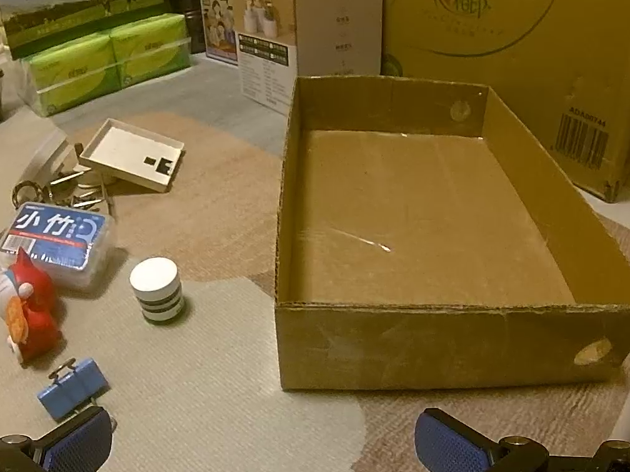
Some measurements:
To shove the blue-labelled floss-pick box @ (59, 238) toward the middle of the image, which side of it do you press on, right or left? left
The large carton @ (515, 5) would vanish from the frame earliest under a pan in which direction, left or right? left
